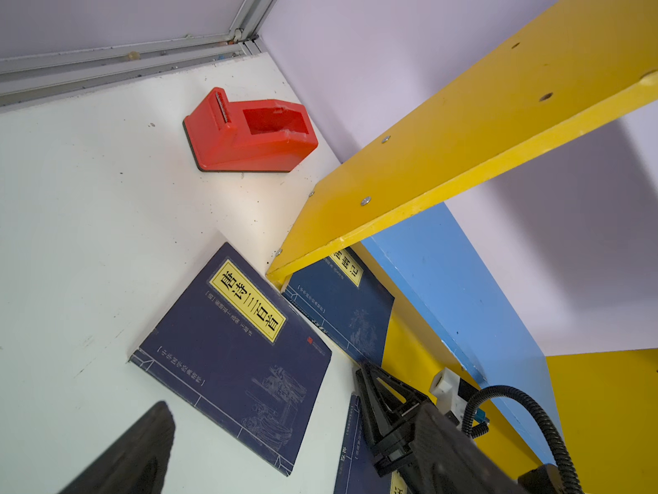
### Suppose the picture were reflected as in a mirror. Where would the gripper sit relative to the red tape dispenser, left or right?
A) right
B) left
B) left

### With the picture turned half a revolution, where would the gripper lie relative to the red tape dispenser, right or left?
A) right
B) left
B) left

